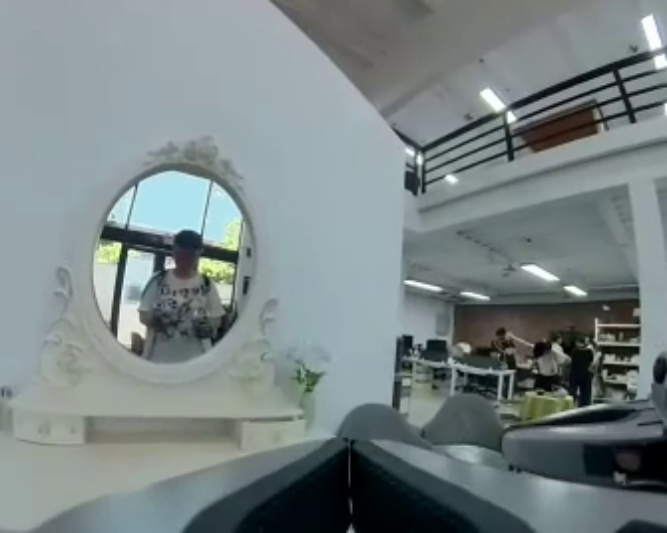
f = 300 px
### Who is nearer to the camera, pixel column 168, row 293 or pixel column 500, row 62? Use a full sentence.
Between pixel column 500, row 62 and pixel column 168, row 293, the nearer to the camera turns out to be pixel column 168, row 293.

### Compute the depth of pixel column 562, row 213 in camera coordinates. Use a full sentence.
Pixel column 562, row 213 has a depth from the camera of 275 cm.

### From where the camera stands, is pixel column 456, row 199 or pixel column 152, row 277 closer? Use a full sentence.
Of pixel column 456, row 199 and pixel column 152, row 277, the one in front from the camera's view is pixel column 152, row 277.

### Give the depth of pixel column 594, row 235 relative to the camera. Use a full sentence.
Measured from the camera, pixel column 594, row 235 is 313 cm away.

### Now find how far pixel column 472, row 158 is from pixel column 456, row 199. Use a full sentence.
Pixel column 456, row 199 and pixel column 472, row 158 are 61 cm apart.

